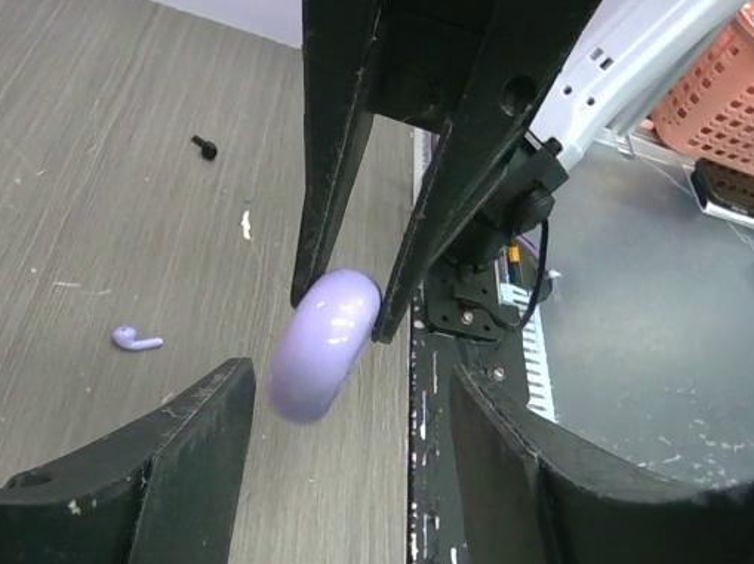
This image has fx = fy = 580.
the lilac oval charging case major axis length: 45 mm
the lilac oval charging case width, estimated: 20 mm
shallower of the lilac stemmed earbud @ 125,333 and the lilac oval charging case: the lilac oval charging case
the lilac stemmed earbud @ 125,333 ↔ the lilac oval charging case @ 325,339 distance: 292 mm
